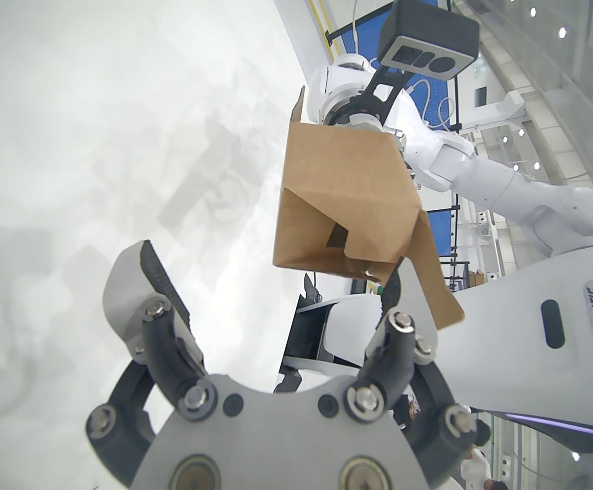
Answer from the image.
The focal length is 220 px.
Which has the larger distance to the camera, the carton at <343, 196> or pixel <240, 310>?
pixel <240, 310>
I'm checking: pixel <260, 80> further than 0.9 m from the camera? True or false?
false
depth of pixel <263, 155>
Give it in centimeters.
39.0 cm
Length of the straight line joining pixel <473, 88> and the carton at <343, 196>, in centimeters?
637.7 cm
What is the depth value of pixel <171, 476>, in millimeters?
42 mm
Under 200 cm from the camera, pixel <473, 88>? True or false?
false
